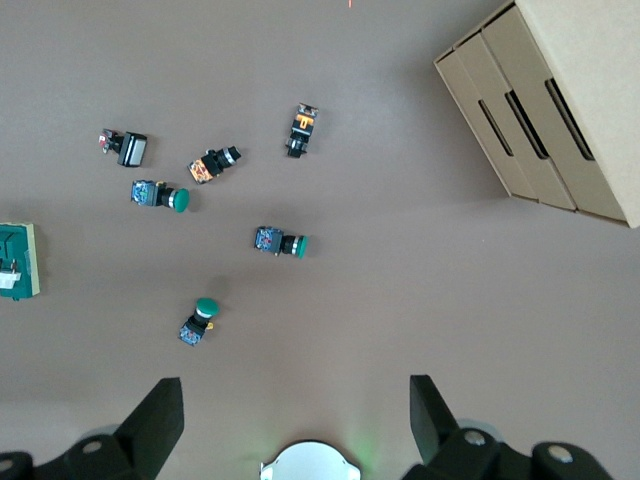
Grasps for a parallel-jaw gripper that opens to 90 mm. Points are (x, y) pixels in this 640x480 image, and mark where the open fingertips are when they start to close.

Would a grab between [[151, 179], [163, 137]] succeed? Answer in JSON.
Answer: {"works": false, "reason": "misses"}

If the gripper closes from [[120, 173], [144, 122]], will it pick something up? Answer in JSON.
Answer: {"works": true}

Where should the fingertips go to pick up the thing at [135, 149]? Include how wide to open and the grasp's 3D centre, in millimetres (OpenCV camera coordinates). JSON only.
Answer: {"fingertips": [[117, 165], [129, 123]], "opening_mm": 68, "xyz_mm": [-303, -148, 587]}

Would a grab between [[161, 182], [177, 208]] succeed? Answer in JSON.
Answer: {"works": false, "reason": "too_narrow"}

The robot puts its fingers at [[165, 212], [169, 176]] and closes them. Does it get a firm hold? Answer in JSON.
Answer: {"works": true}

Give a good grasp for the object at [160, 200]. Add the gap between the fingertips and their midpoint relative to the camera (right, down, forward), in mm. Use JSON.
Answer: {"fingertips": [[162, 210], [166, 176]], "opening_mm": 54, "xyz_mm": [-248, -74, 605]}

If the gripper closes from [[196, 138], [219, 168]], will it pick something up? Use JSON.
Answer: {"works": false, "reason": "finger_hits_object"}

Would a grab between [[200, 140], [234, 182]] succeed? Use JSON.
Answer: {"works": true}

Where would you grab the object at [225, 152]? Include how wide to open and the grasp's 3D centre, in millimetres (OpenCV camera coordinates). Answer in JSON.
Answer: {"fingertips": [[206, 146], [227, 176]], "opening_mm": 56, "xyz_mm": [-162, -123, 595]}

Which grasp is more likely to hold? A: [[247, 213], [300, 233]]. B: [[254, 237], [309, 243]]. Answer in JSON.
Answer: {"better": "B", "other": "finger_hits_object"}

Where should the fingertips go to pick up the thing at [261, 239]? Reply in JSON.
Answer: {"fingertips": [[278, 256], [285, 223]]}

